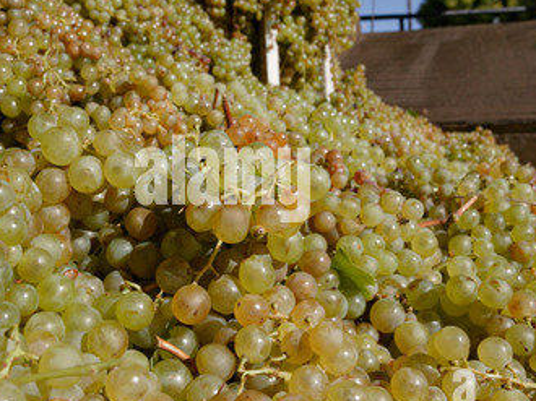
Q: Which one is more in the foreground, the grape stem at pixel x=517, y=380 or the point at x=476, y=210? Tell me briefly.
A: Pretty sure it's the grape stem at pixel x=517, y=380.
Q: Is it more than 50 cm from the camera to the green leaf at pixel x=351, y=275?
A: No
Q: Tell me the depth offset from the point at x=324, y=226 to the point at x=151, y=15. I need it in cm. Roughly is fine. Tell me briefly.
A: 11 cm farther.
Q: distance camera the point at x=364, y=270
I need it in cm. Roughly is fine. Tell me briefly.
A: 29 cm, roughly.
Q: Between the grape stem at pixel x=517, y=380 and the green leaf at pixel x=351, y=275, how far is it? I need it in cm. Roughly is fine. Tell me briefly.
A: Best guess: 7 cm.
